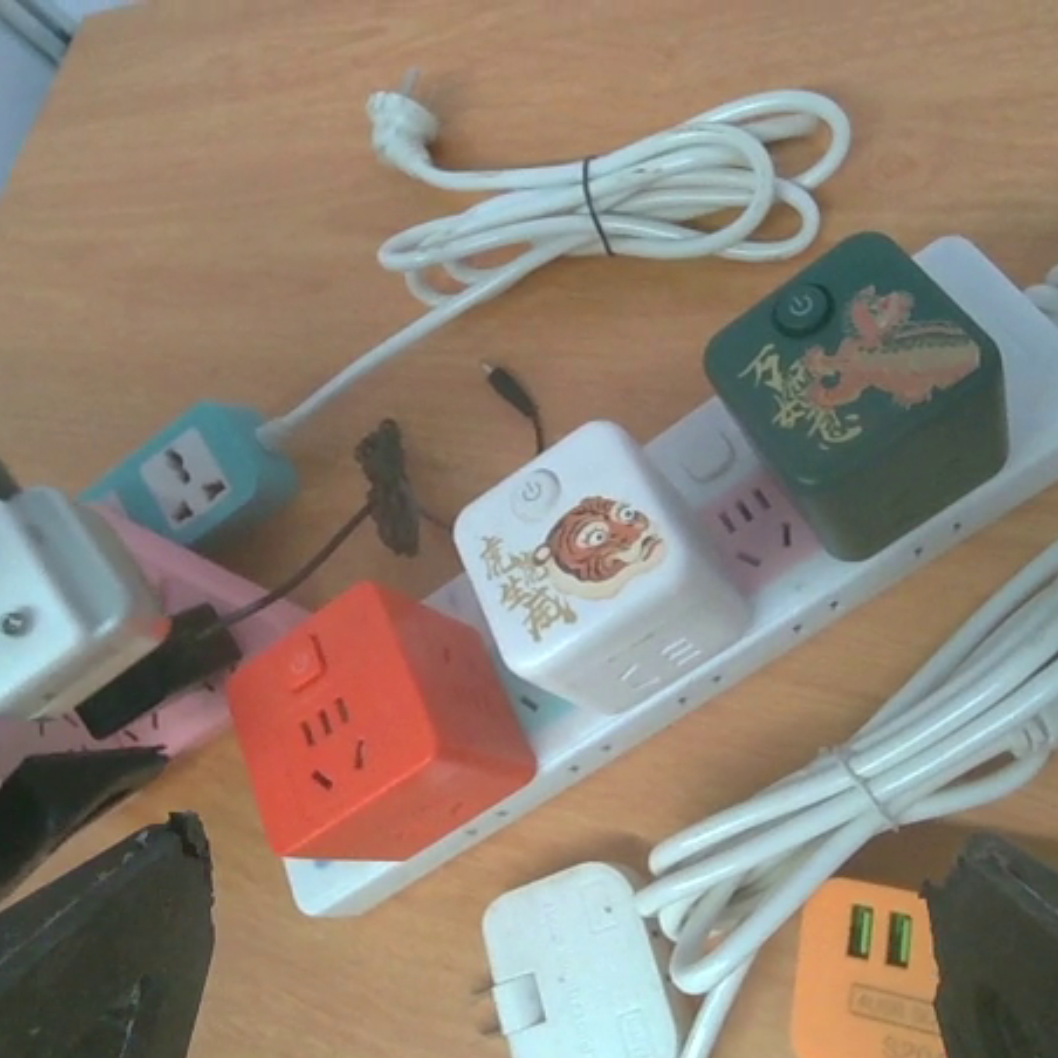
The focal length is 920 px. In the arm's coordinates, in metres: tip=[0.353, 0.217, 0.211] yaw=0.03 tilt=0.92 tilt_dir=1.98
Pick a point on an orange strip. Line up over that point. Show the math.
Orange strip: pixel (878, 998)
Spot straight below the gripper: (858, 908)
Offset right in the picture ≈ 0.003 m
Offset up in the picture ≈ -0.021 m
Picture right, in the arm's axes = (cos(yaw), sin(yaw)) = (cos(0.03), sin(0.03)) = (1.000, 0.030)
Picture up, in the arm's axes = (-sin(yaw), cos(yaw)) = (-0.030, 1.000)
Move = offset right * picture right + offset up * picture up = 0.003 * (1.000, 0.030) + (-0.021) * (-0.030, 1.000) = (0.004, -0.021) m
Goal = tip + move = (0.353, 0.217) + (0.004, -0.021) = (0.357, 0.196) m
Distance to move = sqrt(0.004^2 + (-0.021)^2) = 0.021 m
Lined up already (within 0.02 m)? 0.021 >= 0.02, so no
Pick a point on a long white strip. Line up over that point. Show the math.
Long white strip: pixel (1054, 387)
Spot straight below the gripper: (858, 908)
Offset right in the picture ≈ 0.068 m
Offset up in the picture ≈ 0.135 m
Picture right, in the arm's axes = (cos(yaw), sin(yaw)) = (cos(0.03), sin(0.03)) = (1.000, 0.030)
Picture up, in the arm's axes = (-sin(yaw), cos(yaw)) = (-0.030, 1.000)
Move = offset right * picture right + offset up * picture up = 0.068 * (1.000, 0.030) + 0.135 * (-0.030, 1.000) = (0.064, 0.137) m
Goal = tip + move = (0.353, 0.217) + (0.064, 0.137) = (0.417, 0.354) m
Distance to move = sqrt(0.064^2 + 0.137^2) = 0.151 m
Lined up already (within 0.02 m)? 0.151 >= 0.02, so no
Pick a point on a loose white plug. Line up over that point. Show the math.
Loose white plug: pixel (581, 1000)
Spot straight below the gripper: (858, 908)
Offset right in the picture ≈ -0.085 m
Offset up in the picture ≈ -0.025 m
Picture right, in the arm's axes = (cos(yaw), sin(yaw)) = (cos(0.03), sin(0.03)) = (1.000, 0.030)
Picture up, in the arm's axes = (-sin(yaw), cos(yaw)) = (-0.030, 1.000)
Move = offset right * picture right + offset up * picture up = -0.085 * (1.000, 0.030) + (-0.025) * (-0.030, 1.000) = (-0.084, -0.028) m
Goal = tip + move = (0.353, 0.217) + (-0.084, -0.028) = (0.269, 0.189) m
Distance to move = sqrt((-0.084)^2 + (-0.028)^2) = 0.089 m
Lined up already (within 0.02 m)? 0.089 >= 0.02, so no
